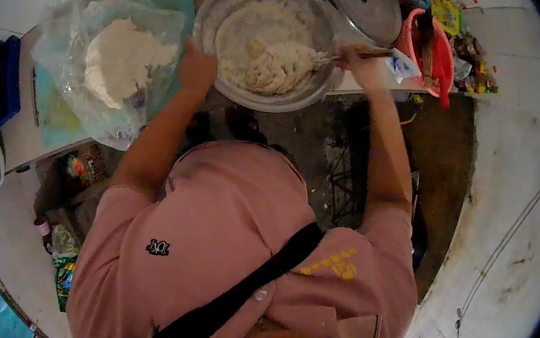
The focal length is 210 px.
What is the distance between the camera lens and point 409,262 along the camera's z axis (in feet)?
0.741

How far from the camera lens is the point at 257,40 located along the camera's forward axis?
1.508 ft

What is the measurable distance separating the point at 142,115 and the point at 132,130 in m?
0.047

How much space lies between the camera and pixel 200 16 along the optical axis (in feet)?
1.134

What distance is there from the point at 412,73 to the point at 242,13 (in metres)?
0.549

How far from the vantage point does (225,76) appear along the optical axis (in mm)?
473

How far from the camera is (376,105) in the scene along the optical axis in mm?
320

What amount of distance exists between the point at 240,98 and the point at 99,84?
366 mm

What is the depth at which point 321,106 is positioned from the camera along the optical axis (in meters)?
1.363

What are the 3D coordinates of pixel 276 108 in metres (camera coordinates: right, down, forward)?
(0.015, -0.128, 0.442)

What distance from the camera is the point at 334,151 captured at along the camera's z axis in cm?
145.0

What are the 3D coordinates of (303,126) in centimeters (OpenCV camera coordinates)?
(22.1, -28.1, 138.7)

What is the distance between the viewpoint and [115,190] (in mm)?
250

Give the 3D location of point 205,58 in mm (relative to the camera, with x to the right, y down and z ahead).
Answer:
(-126, -223, 375)

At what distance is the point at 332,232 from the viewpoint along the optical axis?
244 mm
